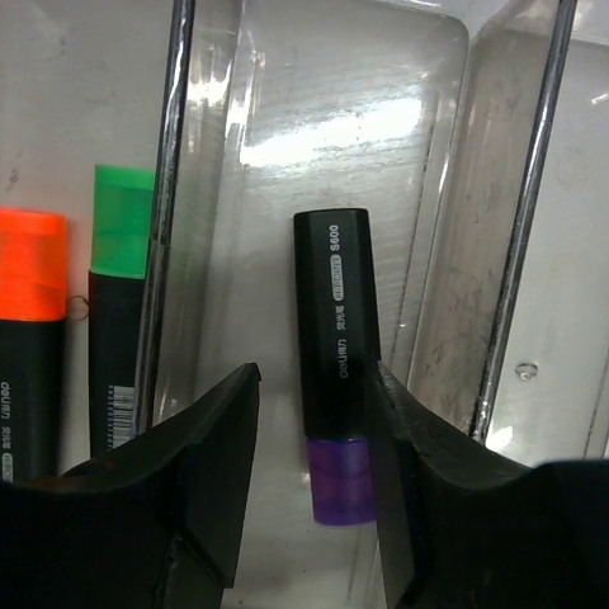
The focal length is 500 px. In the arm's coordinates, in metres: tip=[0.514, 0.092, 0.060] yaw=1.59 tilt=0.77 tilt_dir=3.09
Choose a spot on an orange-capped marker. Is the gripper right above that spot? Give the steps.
Orange-capped marker: at (19, 244)
Spot straight below the gripper: (310, 366)
Gap right in the picture ≈ -0.084 m
Gap up in the picture ≈ 0.040 m
Picture right, in the arm's axes = (cos(yaw), sin(yaw)) = (cos(1.59), sin(1.59)) = (-0.019, 1.000)
Picture up, in the arm's axes = (-sin(yaw), cos(yaw)) = (-1.000, -0.019)
Move = gap right · picture right + gap up · picture up = -0.084 · (-0.019, 1.000) + 0.040 · (-1.000, -0.019) = (-0.038, -0.085) m
New position = tip + move = (0.514, 0.092) + (-0.038, -0.085) = (0.476, 0.007) m
Distance to move = √((-0.038)² + (-0.085)²) = 0.093 m
Lined up (within 0.02 m)? 0.093 ≥ 0.02, so no
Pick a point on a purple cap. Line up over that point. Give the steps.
Purple cap: at (339, 462)
Spot straight below the gripper: (310, 366)
Gap right in the picture ≈ 0.008 m
Gap up in the picture ≈ -0.033 m
Picture right, in the arm's axes = (cos(yaw), sin(yaw)) = (cos(1.59), sin(1.59)) = (-0.019, 1.000)
Picture up, in the arm's axes = (-sin(yaw), cos(yaw)) = (-1.000, -0.019)
Move = gap right · picture right + gap up · picture up = 0.008 · (-0.019, 1.000) + (-0.033) · (-1.000, -0.019) = (0.033, 0.009) m
New position = tip + move = (0.514, 0.092) + (0.033, 0.009) = (0.547, 0.101) m
Distance to move = √(0.033² + 0.009²) = 0.034 m
Lined up already (within 0.02 m)? 0.034 ≥ 0.02, so no
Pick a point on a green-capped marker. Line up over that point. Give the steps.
Green-capped marker: at (124, 189)
Spot straight below the gripper: (310, 366)
Gap right in the picture ≈ -0.053 m
Gap up in the picture ≈ 0.054 m
Picture right, in the arm's axes = (cos(yaw), sin(yaw)) = (cos(1.59), sin(1.59)) = (-0.019, 1.000)
Picture up, in the arm's axes = (-sin(yaw), cos(yaw)) = (-1.000, -0.019)
Move = gap right · picture right + gap up · picture up = -0.053 · (-0.019, 1.000) + 0.054 · (-1.000, -0.019) = (-0.053, -0.054) m
New position = tip + move = (0.514, 0.092) + (-0.053, -0.054) = (0.461, 0.038) m
Distance to move = √((-0.053)² + (-0.054)²) = 0.076 m
Lined up already (within 0.02 m)? 0.076 ≥ 0.02, so no
